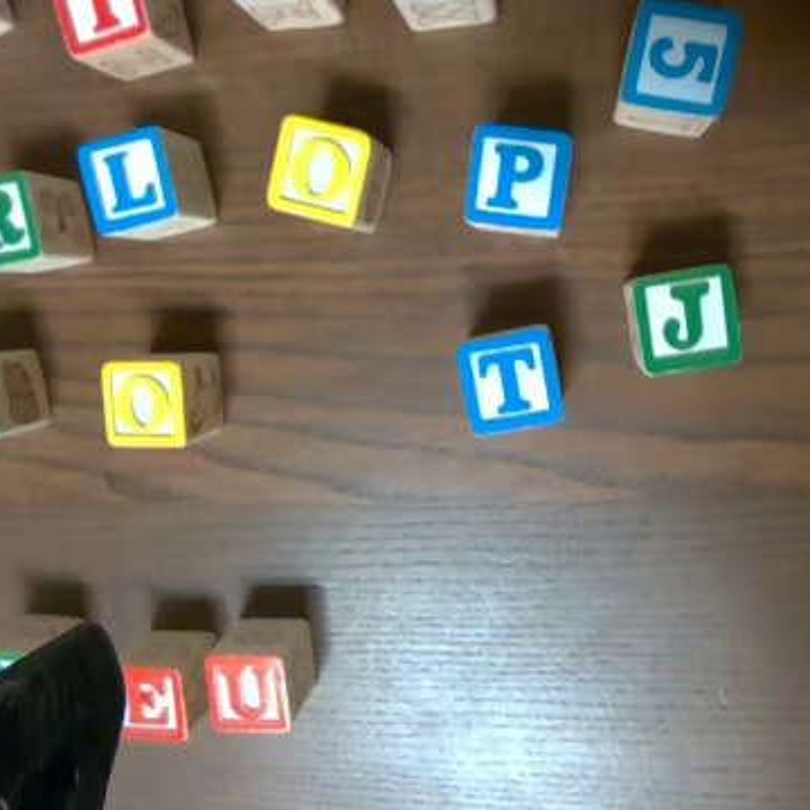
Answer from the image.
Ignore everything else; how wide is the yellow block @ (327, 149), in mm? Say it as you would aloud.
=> thirty millimetres
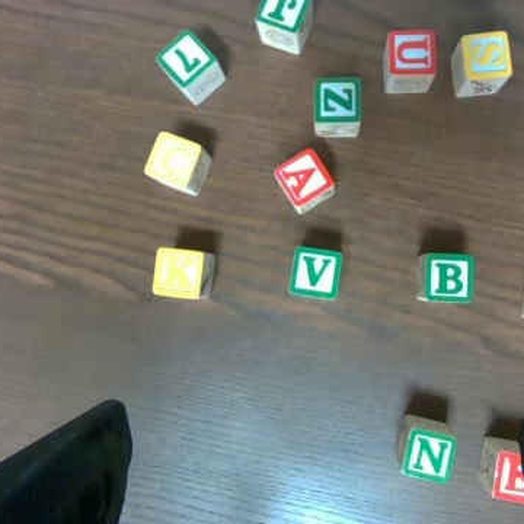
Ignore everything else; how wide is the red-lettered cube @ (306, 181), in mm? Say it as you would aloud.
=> thirty millimetres
